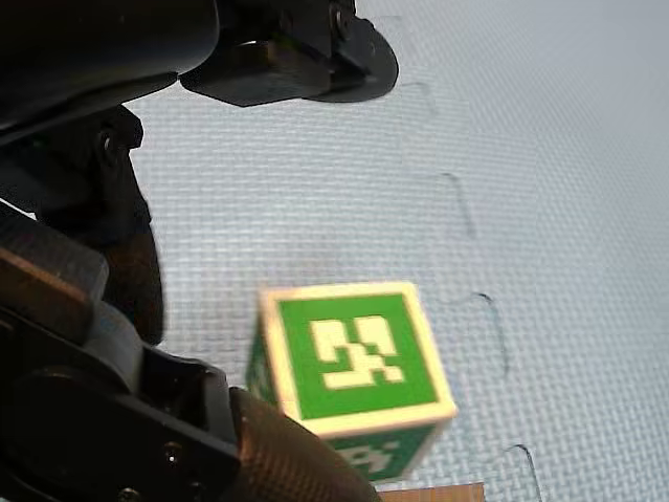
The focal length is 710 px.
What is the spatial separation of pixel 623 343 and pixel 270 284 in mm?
134

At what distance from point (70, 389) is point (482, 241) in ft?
0.672

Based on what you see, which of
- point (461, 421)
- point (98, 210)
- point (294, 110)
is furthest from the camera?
point (294, 110)

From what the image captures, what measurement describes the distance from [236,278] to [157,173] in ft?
0.180

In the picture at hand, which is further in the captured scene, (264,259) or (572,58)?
(572,58)

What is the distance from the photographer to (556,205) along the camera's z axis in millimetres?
286

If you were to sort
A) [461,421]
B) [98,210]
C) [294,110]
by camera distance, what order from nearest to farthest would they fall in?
[98,210], [461,421], [294,110]

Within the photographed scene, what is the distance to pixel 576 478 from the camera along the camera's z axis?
0.201 metres

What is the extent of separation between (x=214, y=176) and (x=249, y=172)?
0.014 m

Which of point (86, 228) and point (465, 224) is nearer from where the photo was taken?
point (86, 228)

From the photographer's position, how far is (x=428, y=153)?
0.948ft

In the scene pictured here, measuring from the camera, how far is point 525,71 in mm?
358

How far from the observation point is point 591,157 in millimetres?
317

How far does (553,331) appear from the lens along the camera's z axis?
0.240 metres

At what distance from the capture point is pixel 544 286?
253mm

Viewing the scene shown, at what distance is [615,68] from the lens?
395 millimetres

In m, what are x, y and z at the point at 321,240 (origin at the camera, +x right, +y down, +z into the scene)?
(-0.004, -0.004, 0.245)

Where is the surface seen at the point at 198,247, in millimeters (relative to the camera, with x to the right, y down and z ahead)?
(-45, -1, 232)

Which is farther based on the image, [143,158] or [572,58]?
[572,58]

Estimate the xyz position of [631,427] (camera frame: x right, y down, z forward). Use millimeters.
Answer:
(106, 60, 219)

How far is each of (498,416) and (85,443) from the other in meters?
0.159

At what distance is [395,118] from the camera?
300 mm

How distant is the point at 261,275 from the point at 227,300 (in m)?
0.015
